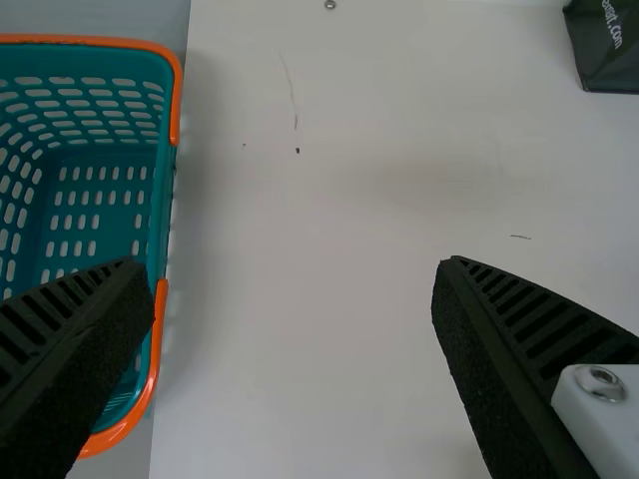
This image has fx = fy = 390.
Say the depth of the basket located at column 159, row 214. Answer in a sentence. The distance between the lens and the basket located at column 159, row 214 is 32.9 centimetres.
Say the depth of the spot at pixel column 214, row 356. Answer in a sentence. The distance between the lens and the spot at pixel column 214, row 356 is 35.6 centimetres.
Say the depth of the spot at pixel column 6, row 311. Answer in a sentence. The distance between the lens and the spot at pixel column 6, row 311 is 8.3 centimetres.
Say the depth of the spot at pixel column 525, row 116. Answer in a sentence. The distance between the lens and the spot at pixel column 525, row 116 is 45.9 centimetres.
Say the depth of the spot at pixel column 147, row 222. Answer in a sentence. The distance between the lens and the spot at pixel column 147, row 222 is 52.3 centimetres.
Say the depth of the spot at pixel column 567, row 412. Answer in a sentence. The distance between the lens and the spot at pixel column 567, row 412 is 6.2 centimetres.
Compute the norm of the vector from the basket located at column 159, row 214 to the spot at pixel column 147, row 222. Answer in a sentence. Taking depth into account, the basket located at column 159, row 214 and the spot at pixel column 147, row 222 are 21.7 centimetres apart.
